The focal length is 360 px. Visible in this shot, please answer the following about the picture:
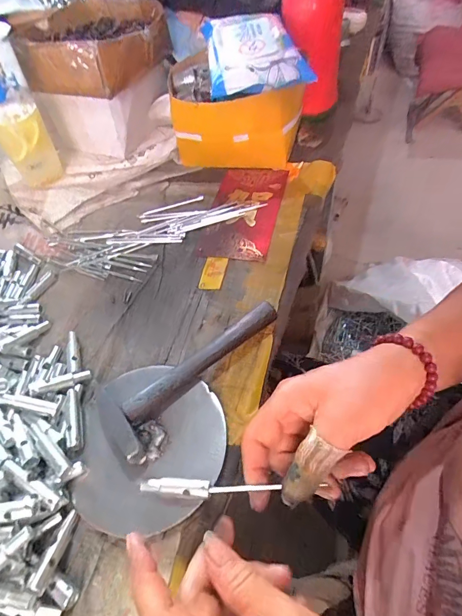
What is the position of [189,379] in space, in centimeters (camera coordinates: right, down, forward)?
(-3.5, 6.0, 30.4)

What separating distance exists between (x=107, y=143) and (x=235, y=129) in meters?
0.220

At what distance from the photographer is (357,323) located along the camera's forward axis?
100.0cm

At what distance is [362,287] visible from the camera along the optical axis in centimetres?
89.9

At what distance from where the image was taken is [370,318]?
3.309 feet

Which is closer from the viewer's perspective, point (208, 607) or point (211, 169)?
point (208, 607)

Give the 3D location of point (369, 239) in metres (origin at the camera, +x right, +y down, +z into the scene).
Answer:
(0.514, -0.254, 1.342)

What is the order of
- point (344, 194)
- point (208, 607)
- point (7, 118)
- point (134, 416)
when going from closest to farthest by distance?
point (208, 607), point (134, 416), point (7, 118), point (344, 194)

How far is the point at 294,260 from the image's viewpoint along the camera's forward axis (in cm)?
40.1

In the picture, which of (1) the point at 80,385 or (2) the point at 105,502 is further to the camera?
(1) the point at 80,385

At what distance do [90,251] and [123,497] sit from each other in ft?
0.926

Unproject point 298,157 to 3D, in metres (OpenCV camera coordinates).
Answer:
(0.101, -0.224, 0.537)

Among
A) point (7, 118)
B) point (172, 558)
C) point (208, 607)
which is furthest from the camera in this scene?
point (7, 118)

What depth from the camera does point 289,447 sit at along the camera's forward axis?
0.886 feet

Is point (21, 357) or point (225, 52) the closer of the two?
point (21, 357)

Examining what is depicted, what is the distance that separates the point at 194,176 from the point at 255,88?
14.3cm

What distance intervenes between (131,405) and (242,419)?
3.53 inches

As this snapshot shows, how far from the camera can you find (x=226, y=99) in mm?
417

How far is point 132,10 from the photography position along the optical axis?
509mm

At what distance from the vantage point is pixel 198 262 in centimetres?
40.9

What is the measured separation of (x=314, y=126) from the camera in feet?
1.820

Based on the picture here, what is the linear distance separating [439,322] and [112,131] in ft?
1.629

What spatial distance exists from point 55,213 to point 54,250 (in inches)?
2.86
